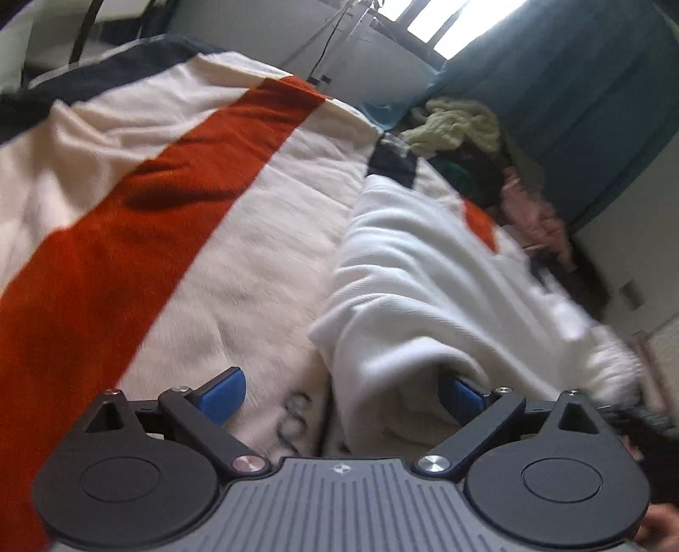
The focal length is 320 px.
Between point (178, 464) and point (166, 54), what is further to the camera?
point (166, 54)

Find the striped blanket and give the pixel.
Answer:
(149, 212)

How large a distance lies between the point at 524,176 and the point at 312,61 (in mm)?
1178

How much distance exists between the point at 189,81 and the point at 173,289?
0.32 meters

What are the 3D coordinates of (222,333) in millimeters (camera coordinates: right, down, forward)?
(-78, 24, 187)

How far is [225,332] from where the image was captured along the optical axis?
18.8cm

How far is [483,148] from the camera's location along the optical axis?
1216 millimetres

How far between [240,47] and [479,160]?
1313 millimetres

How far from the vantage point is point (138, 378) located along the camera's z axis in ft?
0.46

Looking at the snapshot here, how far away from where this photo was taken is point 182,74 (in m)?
0.30

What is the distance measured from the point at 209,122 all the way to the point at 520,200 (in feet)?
4.45

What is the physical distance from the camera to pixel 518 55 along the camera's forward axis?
105.5cm

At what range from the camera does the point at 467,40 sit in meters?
1.20

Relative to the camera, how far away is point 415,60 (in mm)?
1243

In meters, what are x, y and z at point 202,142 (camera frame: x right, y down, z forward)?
(-0.140, -0.148, 0.257)

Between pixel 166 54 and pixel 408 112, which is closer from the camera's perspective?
pixel 166 54

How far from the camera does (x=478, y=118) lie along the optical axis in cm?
121.9

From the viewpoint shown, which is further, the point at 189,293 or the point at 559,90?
the point at 559,90

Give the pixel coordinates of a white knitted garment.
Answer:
(425, 276)

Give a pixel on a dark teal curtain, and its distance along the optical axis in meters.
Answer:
(573, 85), 1.092 meters
